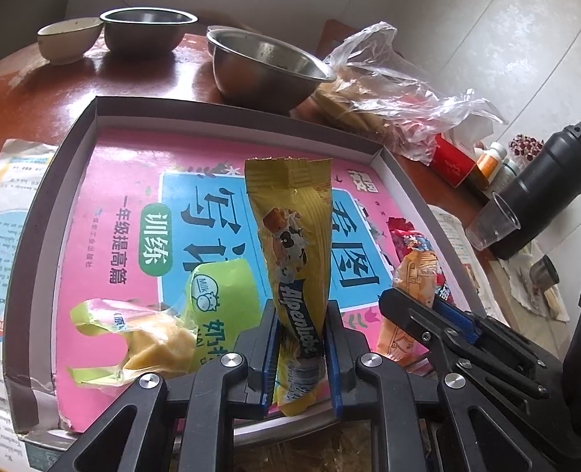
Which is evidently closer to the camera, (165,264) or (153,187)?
(165,264)

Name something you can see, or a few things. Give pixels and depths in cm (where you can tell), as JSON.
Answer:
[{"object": "shallow cardboard box lid", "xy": [45, 201]}, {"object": "crinkly yellow Alpenliebe packet", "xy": [294, 245], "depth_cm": 8.5}]

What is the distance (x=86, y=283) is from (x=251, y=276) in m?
0.091

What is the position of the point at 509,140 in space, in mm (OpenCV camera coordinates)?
(711, -317, 634)

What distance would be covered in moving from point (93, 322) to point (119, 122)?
0.557ft

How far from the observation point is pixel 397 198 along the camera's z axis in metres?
0.275

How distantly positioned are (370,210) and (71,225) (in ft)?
0.795

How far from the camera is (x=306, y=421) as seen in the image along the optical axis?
0.093 m

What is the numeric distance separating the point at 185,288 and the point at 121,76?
0.314 m

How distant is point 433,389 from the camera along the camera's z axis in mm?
66

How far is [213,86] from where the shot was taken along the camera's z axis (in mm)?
314

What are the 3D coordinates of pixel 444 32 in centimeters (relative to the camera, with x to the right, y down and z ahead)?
(63.9, -87.1, 76.8)

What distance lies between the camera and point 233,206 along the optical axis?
184 millimetres

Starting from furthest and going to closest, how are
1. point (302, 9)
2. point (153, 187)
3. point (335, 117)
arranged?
point (302, 9) > point (335, 117) > point (153, 187)

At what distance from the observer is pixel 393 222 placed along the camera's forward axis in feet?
0.685

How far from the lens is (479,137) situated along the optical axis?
394 millimetres

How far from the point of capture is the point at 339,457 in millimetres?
91

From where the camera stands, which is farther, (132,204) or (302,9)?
(302,9)
